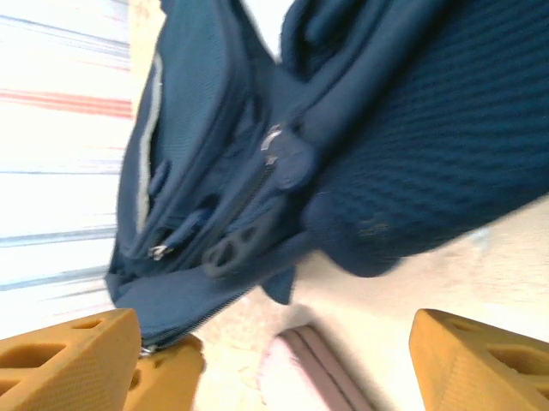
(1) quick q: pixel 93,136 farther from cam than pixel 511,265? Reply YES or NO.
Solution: YES
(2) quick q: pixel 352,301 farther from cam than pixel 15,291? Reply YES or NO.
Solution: NO
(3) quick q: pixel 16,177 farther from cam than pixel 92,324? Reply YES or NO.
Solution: YES
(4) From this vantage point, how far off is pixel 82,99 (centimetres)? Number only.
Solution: 55.7
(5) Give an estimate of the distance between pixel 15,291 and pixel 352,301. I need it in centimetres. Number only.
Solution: 55.0
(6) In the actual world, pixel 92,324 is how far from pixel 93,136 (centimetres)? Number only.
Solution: 57.3
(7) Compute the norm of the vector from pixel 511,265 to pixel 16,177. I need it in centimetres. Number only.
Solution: 61.9
